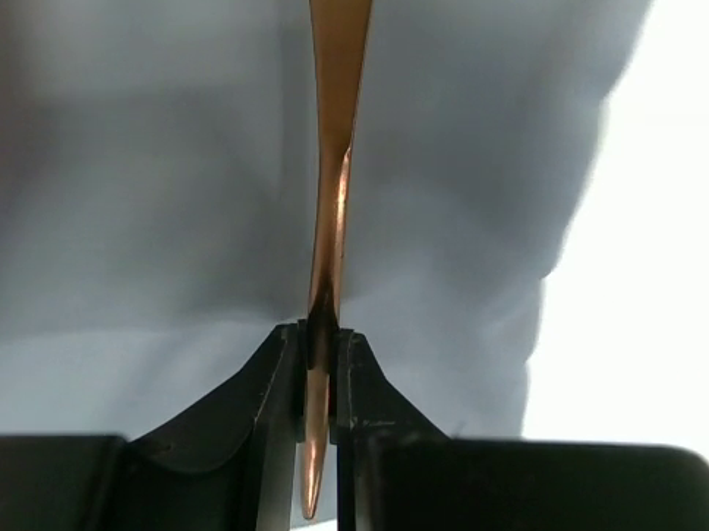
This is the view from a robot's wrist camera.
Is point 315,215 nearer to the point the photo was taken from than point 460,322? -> Yes
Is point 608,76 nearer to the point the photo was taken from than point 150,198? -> No
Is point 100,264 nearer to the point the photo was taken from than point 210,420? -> No
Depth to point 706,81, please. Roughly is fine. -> 17 centimetres
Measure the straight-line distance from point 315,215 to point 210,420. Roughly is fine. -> 7 centimetres
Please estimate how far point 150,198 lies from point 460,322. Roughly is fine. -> 11 centimetres
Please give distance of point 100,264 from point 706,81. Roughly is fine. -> 17 centimetres
